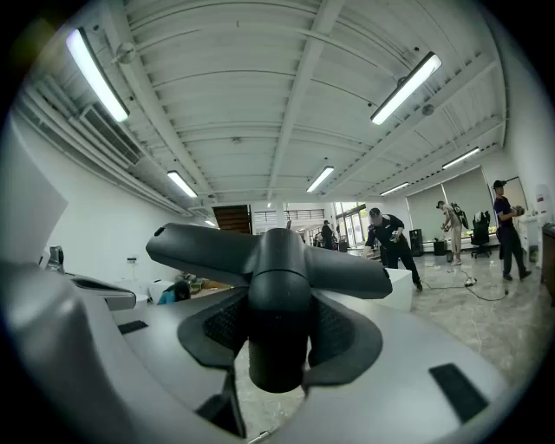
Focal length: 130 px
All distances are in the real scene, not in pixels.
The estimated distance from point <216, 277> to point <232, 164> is nine feet.
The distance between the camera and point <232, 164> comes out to eight feet.
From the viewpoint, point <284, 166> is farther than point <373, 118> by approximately five feet.
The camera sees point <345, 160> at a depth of nine feet.
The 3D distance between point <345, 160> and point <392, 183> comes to eight feet.
